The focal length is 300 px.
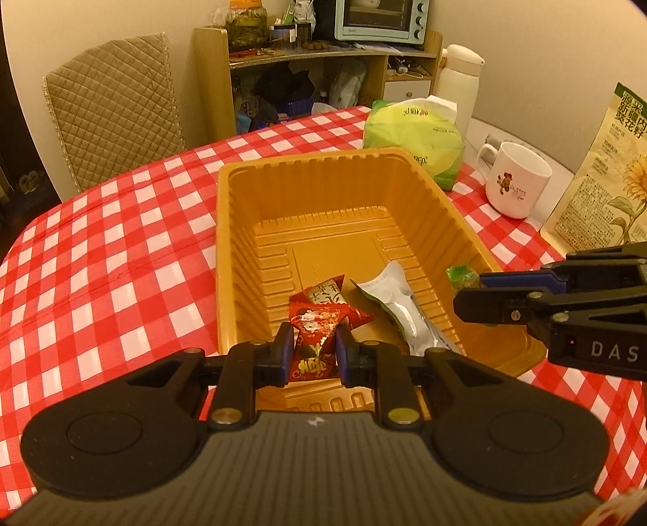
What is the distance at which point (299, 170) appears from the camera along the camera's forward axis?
0.31 meters

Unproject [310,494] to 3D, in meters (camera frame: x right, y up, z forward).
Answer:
(-0.001, -0.040, 0.039)

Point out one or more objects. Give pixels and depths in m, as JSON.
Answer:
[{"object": "orange tray", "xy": [227, 251], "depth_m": 0.218}, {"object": "checked cloth", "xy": [121, 258], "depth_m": 0.290}, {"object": "red candy", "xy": [312, 339], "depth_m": 0.143}]

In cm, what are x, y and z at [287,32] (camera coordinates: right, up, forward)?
(-9.0, 72.4, 78.4)

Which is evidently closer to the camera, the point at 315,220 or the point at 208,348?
the point at 208,348

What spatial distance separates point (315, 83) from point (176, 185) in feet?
3.54

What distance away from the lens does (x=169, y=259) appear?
0.963 ft

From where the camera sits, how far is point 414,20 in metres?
0.90

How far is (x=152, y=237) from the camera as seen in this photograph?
1.030ft

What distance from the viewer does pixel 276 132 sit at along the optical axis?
0.48m

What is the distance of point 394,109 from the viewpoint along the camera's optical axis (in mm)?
359

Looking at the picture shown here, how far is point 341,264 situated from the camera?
0.979 feet

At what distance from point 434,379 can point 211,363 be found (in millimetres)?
72

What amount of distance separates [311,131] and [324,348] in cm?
43.6

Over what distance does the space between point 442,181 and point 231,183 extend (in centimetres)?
27.1

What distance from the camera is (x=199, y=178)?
0.39m

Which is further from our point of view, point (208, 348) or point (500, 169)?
point (500, 169)

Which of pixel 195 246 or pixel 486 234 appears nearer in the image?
pixel 195 246
